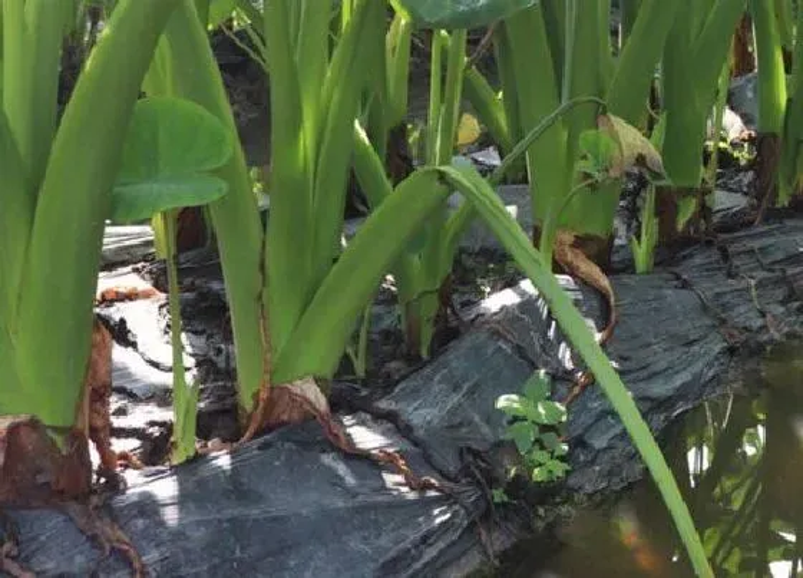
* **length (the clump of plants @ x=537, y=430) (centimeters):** 10.6
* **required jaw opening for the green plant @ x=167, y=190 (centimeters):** 9.9
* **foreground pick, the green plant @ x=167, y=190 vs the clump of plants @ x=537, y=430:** green plant
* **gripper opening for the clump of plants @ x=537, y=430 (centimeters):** 6.1
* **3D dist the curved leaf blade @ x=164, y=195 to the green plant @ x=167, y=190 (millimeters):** 9
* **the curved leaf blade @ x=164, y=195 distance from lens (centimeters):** 142.2
